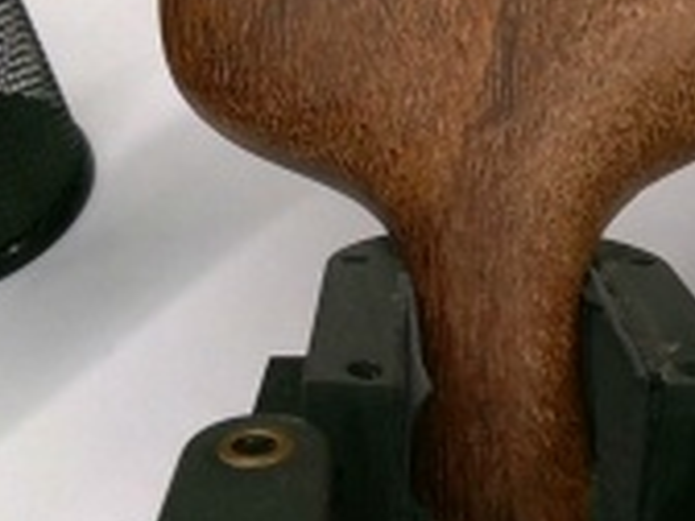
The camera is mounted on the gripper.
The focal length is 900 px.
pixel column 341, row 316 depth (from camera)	9.0 cm
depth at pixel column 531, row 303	9.1 cm
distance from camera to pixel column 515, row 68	9.2 cm
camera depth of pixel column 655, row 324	8.4 cm
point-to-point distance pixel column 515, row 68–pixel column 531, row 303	2.4 cm
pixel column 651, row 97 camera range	9.0 cm
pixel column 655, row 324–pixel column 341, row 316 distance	3.1 cm
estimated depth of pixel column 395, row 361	8.0 cm
